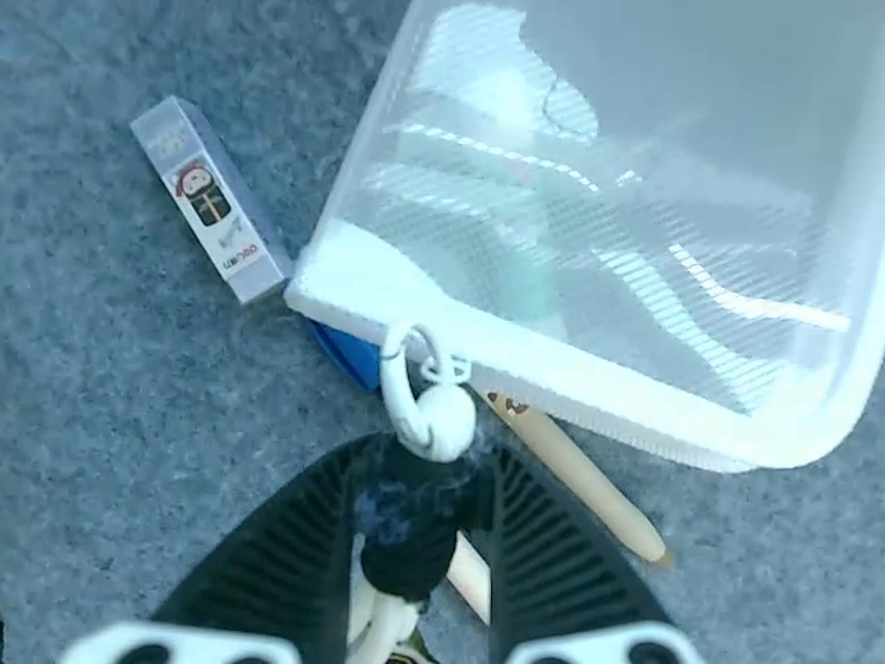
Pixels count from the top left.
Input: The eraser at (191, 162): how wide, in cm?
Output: 2.0 centimetres
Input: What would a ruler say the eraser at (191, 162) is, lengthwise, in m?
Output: 0.062 metres
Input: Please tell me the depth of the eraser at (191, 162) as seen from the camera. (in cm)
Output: 18.1 centimetres
